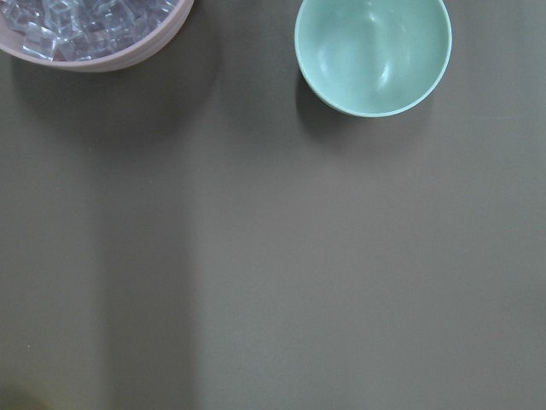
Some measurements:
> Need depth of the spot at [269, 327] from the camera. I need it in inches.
Maybe 15.5 inches.
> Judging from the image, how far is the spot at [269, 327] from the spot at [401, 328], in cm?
Just about 13.3 centimetres.
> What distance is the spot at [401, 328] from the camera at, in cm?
Estimated at 39.8 centimetres.
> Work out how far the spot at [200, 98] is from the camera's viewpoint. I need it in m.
0.388 metres.
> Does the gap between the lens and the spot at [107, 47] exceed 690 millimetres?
no
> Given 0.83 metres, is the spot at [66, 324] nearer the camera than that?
yes
